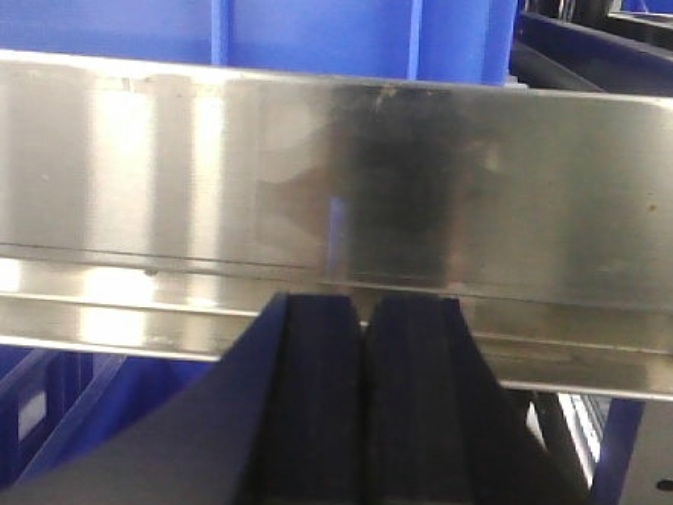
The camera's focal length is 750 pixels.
range to the steel shelf rail at x=337, y=180 - 22.7 cm.
far object point x=609, y=455 vs point x=524, y=145 - Point x=609, y=455.
depth reading for point x=571, y=136 - 21.1 cm.
farther from lens, point x=498, y=122 or point x=268, y=458 - Point x=498, y=122.
point x=264, y=99 camera distance - 22.0 cm.
depth of point x=107, y=116 - 22.4 cm.
true distance the steel shelf rail at x=337, y=180 to point x=571, y=136 - 7.0 cm.
